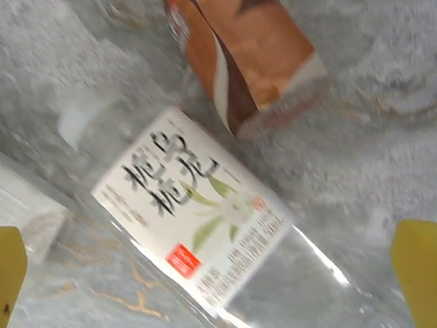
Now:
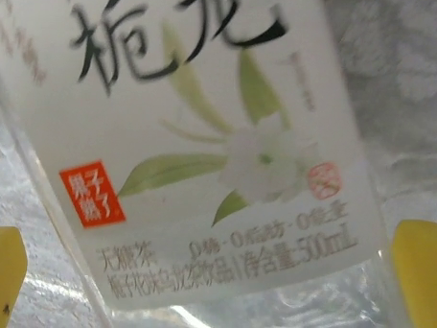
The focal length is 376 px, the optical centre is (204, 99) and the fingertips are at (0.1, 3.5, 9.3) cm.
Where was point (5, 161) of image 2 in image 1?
[76, 291]
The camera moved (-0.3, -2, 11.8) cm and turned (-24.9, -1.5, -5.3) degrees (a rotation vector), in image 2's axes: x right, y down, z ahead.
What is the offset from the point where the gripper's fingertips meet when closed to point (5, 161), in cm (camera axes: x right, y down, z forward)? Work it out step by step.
Match in image 1: (76, 291)
Lens distortion: small
Corrected for the turn = (76, 291) rotated by (24.9, 1.5, 5.3) degrees = (91, 102)
Parallax in x = 91 - 5 = 86 px
Pixels from centre = 91 - 204 = -113 px
Depth = (focal length · move right - pixels from centre · move ahead) / parallax = (376 · (-0.3) - (-113) · 11.8) / 86 = (-112.8 - (-1333.4)) / 86 = 1220.6 / 86 = 14.2 cm
Right of the camera = (x - centre x) · depth / focal length = (5 - 204) · 14.2 / 376 = -7.5 cm
Down from the camera = (y - centre y) · depth / focal length = (161 - 99) · 14.2 / 376 = 2.3 cm
Offset = (right, down, depth) - fingertips = (-7.5, 2.3, 14.2) - (0.1, 3.5, 9.3) = (-7.6, -1.2, 4.9) cm
Between the fingers? no
